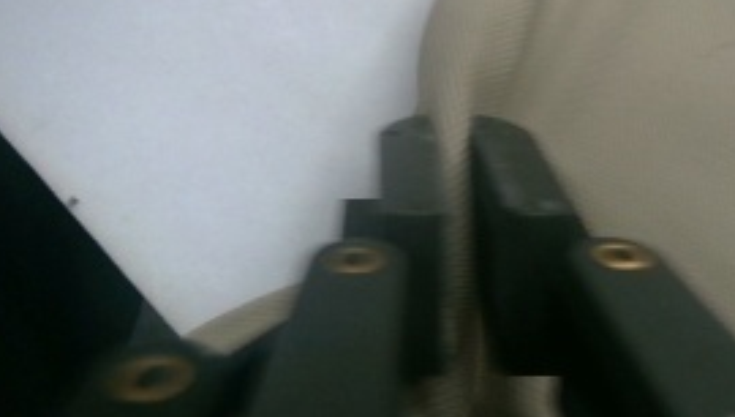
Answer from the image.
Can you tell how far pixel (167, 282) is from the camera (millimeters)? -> Around 111 millimeters.
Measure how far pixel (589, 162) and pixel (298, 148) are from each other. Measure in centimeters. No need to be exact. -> Roughly 6 centimeters in a straight line.
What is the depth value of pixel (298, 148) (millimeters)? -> About 121 millimeters.
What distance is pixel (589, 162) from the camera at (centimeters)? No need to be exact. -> It's 11 centimeters away.
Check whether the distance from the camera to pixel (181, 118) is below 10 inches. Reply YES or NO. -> YES
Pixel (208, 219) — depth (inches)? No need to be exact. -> It's roughly 5 inches from the lens.
